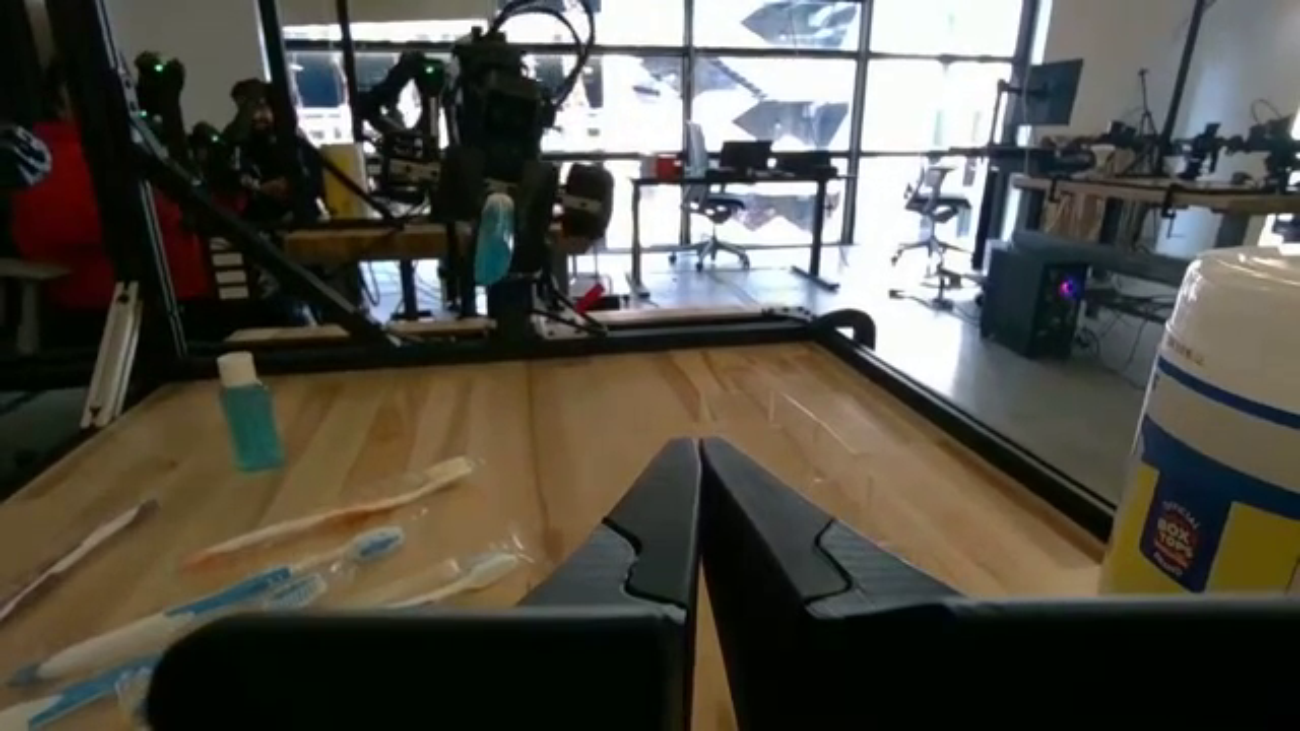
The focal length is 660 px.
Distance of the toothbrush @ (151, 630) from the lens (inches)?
I'd say 13.0 inches.
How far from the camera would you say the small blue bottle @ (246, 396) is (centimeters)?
Maybe 48.0 centimeters.
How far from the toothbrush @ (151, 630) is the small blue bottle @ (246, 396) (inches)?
Roughly 7.5 inches in a straight line.
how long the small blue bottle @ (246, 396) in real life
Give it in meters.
around 0.092 meters
